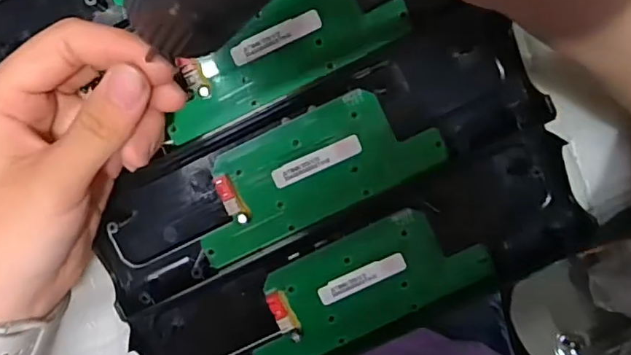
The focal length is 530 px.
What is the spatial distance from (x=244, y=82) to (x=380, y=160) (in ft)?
0.270

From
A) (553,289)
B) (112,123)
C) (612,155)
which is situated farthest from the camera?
(553,289)

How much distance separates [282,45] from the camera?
27.5cm

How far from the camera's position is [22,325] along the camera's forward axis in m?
0.208

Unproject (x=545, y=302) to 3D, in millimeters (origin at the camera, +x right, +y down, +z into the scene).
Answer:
(473, 257, 1183)

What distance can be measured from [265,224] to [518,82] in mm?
153

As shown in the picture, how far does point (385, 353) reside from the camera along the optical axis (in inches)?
17.83

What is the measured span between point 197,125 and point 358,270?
0.383ft

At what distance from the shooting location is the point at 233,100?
0.278 meters

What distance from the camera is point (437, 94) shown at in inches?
11.53

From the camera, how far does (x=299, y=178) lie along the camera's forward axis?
0.932 feet

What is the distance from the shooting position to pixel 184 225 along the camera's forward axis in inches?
11.45

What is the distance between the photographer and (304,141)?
282 mm

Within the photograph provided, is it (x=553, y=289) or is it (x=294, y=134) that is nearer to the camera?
(x=294, y=134)

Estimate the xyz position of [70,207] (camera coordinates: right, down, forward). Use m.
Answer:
(-0.090, 0.011, 0.187)

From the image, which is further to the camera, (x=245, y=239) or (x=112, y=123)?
(x=245, y=239)

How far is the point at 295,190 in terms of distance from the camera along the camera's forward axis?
0.937 feet

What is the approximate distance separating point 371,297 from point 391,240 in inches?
1.33

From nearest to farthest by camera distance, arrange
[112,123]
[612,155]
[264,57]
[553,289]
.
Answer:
1. [112,123]
2. [264,57]
3. [612,155]
4. [553,289]

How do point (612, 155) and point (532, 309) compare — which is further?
point (532, 309)

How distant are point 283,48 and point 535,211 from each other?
0.163m

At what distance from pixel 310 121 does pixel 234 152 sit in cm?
4.4

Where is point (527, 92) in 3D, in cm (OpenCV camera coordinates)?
(10.9, -4.5, 28.9)
